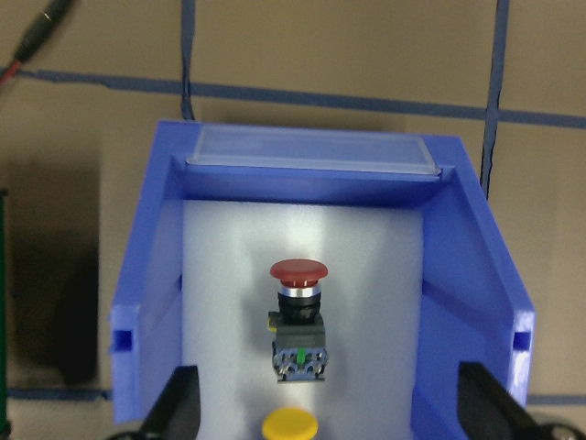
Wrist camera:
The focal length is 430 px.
Operator: Work out how far the red button seen at x=298, y=315 is from the camera's viewpoint. Answer in a sentence.
Robot: The estimated depth of the red button seen at x=298, y=315 from the camera is 27.5 centimetres.
Operator: Follow the gripper's pointing line: does it get within 0.9 centimetres of the red button seen at x=298, y=315? Answer yes or no.
Robot: no
